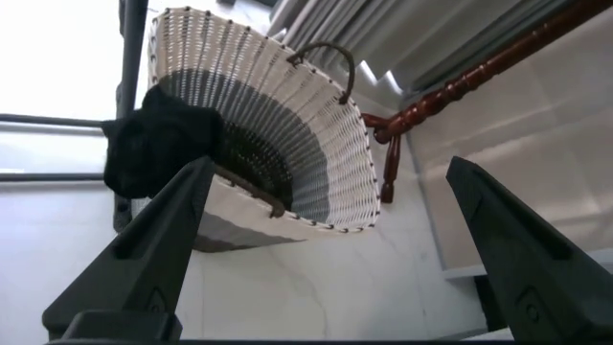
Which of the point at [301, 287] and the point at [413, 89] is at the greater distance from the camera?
point at [413, 89]
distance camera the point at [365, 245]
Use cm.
110.2
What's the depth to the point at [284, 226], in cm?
54.2
